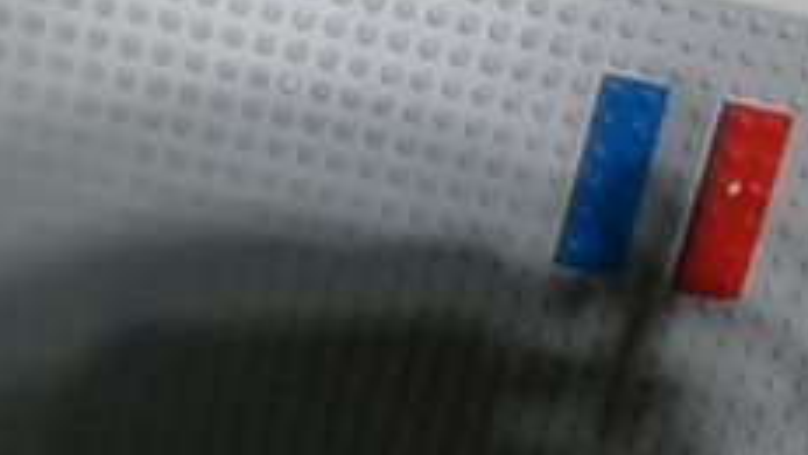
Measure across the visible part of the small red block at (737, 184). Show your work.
True size ≈ 4.8 cm
Opposite edges: (705, 294), (759, 110)
Size in pixels = √((759 − 705)² + (294 − 110)²) = 192 px
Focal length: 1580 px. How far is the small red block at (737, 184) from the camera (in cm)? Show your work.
Distance from the camera = focal length × true size / size in pixels = 1580 × 4.8 / 192 = 39.5 cm
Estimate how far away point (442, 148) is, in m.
0.40
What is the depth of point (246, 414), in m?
0.41
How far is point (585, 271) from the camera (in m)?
0.41
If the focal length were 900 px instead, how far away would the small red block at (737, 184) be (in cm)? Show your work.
Distance from the camera = focal length × true size / size in pixels = 900 × 4.8 / 192 = 22.5 cm
